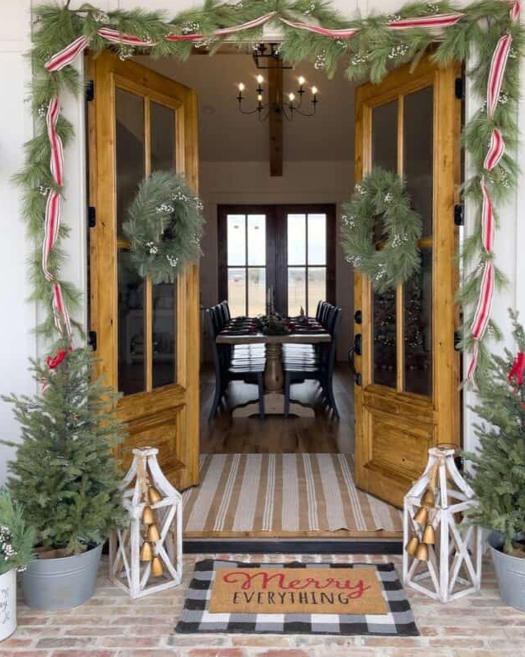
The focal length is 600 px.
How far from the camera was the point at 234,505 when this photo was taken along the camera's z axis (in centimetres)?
360

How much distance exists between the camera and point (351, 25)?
115 inches

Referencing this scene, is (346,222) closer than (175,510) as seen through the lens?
No

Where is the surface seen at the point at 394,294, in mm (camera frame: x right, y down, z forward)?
(752, -196, 3380)

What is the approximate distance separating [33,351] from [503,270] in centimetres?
247

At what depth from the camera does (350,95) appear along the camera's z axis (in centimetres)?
720

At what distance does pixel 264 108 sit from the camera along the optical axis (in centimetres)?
780

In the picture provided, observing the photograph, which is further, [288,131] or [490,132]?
[288,131]

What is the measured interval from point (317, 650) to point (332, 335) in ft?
11.6

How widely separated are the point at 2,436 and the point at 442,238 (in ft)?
8.31

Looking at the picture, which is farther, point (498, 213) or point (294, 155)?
point (294, 155)

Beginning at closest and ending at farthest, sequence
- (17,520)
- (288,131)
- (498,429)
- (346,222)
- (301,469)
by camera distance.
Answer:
(17,520) → (498,429) → (346,222) → (301,469) → (288,131)

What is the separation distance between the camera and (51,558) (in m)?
2.65

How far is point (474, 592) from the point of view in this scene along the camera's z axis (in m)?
2.75

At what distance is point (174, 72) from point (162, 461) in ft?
15.7

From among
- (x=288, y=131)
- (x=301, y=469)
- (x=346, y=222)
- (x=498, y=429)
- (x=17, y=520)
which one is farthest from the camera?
(x=288, y=131)

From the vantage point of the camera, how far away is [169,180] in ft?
10.8

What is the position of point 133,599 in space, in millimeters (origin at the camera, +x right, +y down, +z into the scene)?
(-567, 1190, 2733)

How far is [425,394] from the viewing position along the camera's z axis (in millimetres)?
3247

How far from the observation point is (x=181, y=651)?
2363 mm

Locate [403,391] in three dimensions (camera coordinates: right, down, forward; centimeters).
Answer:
(79, 35, 337)

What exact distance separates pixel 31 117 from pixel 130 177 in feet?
1.88

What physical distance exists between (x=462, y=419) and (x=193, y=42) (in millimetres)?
2387
